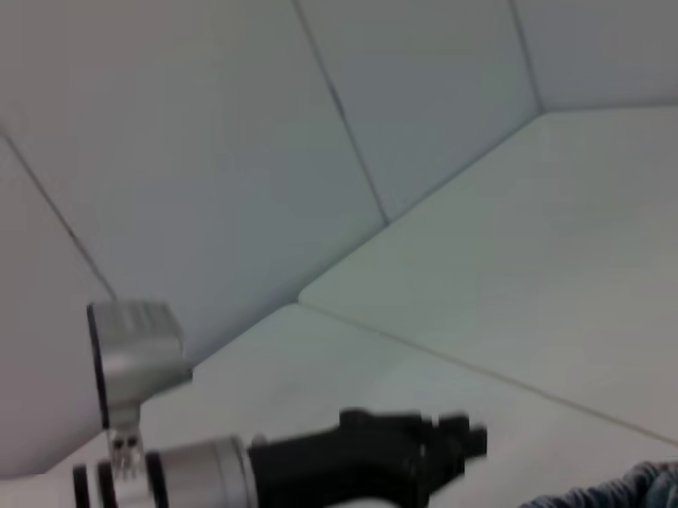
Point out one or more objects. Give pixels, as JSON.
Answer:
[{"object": "denim", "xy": [624, 493]}]

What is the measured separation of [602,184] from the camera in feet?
2.69

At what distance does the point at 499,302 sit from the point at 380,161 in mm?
333

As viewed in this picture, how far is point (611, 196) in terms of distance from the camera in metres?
0.79

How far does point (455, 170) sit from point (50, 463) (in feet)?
2.27

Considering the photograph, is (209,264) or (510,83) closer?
(209,264)

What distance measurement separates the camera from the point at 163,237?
2.576ft

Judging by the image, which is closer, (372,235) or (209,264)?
(209,264)

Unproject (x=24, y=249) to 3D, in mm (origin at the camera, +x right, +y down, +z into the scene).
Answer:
(-349, -7, 706)

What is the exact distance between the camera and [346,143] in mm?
896

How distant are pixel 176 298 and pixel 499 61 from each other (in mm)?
621

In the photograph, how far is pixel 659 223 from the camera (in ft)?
2.28

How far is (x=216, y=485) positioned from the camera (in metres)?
0.33

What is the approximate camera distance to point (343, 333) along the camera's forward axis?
74.5 cm

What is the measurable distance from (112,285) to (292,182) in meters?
0.26

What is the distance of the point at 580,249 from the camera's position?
0.71 m

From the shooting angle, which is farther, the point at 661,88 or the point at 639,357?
the point at 661,88

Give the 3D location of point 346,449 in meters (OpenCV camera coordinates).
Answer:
(0.001, 0.108, 0.358)
